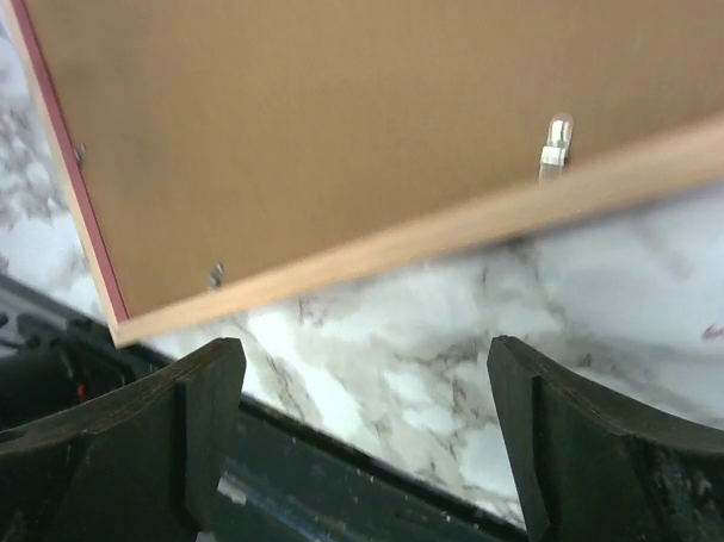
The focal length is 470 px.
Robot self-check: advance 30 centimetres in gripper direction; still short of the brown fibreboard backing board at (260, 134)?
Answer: no
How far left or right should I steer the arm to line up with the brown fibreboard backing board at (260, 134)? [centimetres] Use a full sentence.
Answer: The left/right displacement of the brown fibreboard backing board at (260, 134) relative to the tool tip is 5.3 centimetres to the left.
